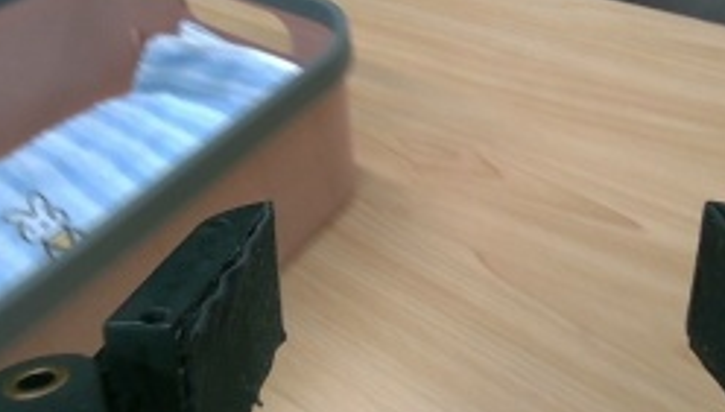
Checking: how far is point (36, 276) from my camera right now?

7.3 in

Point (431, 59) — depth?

15.2 in

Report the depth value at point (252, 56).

11.9 in

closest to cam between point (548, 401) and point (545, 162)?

point (548, 401)

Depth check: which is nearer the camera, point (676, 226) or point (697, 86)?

point (676, 226)

